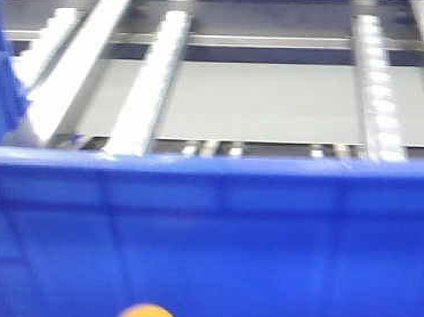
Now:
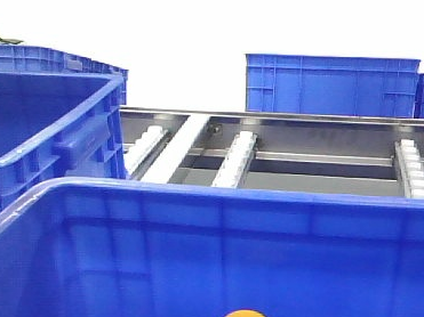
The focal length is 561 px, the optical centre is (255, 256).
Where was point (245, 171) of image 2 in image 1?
[177, 66]
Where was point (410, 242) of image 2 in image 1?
[349, 213]
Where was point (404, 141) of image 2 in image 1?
[362, 18]
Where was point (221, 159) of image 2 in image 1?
[148, 47]
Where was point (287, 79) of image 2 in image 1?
out of view
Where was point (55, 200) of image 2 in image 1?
out of view
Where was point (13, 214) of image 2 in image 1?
out of view
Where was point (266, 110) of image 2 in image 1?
out of view
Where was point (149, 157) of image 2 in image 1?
[59, 53]
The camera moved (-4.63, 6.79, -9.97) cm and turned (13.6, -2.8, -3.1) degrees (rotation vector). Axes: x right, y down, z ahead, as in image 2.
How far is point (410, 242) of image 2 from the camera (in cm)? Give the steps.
Match in image 1: (349, 213)
Lens distortion: small
With the camera's turn undone = (349, 213) rotated by (-13.6, 2.8, 3.1) degrees = (377, 353)
Shift in y = 353 - 242 = 111 px
Pixels from centre = 353 - 256 = 97 px
Depth = (focal length * move down - pixels from centre * move ahead) / shift = (561 * 6.79 - 97 * (-9.97)) / 111 = (3809.19 - (-967.09)) / 111 = 4776.28 / 111 = 43.0 cm
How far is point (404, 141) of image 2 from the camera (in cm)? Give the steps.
Match in image 1: (362, 18)
Lens distortion: small
With the camera's turn undone = (362, 18) rotated by (-13.6, 2.8, 3.1) degrees = (391, 168)
Shift in y = 168 - 141 = 27 px
Pixels from centre = 168 - 256 = -88 px
Depth = (focal length * move down - pixels from centre * move ahead) / shift = (561 * 6.79 - (-88) * (-9.97)) / 27 = (3809.19 - 877.36) / 27 = 2931.83 / 27 = 108.6 cm
